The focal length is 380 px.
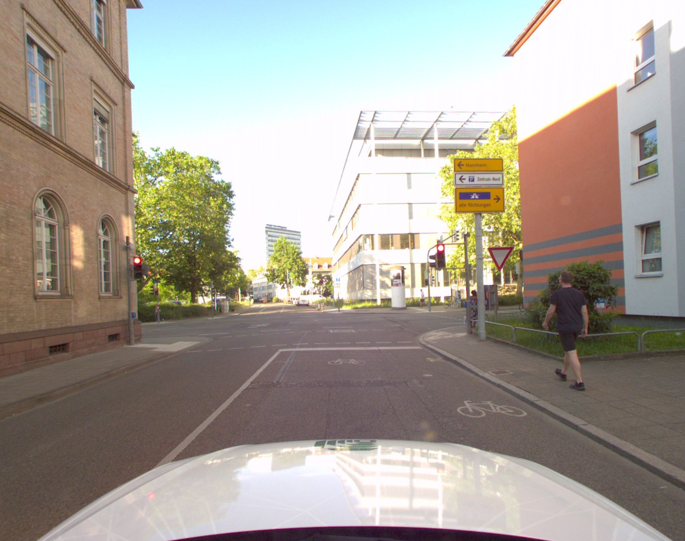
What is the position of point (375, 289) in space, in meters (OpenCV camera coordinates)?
(4.03, 2.36, 47.28)

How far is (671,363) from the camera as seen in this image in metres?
6.77

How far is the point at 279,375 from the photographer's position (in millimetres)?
7489

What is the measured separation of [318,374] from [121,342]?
9.55m

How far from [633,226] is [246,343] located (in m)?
13.0

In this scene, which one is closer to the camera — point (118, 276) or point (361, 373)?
point (361, 373)

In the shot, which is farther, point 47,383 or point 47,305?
point 47,305

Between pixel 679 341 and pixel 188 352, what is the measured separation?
42.2 ft

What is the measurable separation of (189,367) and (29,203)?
5607mm

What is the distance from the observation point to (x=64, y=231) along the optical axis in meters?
10.8

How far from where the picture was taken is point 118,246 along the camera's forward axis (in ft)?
45.6

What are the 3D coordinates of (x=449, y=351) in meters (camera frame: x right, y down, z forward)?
(2.83, 2.14, 9.98)

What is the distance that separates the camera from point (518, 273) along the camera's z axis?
61.1 ft

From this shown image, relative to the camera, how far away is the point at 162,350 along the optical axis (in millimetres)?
12569

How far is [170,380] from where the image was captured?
306 inches

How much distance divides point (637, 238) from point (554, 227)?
12.3 feet

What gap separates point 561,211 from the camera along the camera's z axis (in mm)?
14799

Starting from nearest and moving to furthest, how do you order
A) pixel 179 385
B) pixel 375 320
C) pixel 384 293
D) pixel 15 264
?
pixel 179 385 → pixel 15 264 → pixel 375 320 → pixel 384 293

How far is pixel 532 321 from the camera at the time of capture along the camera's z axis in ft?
37.7

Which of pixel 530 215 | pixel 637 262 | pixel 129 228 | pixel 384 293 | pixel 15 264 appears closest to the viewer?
pixel 15 264

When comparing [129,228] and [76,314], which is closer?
[76,314]

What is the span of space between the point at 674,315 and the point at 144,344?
17.0m

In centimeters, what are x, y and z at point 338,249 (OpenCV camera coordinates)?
(-79, -423, 8011)
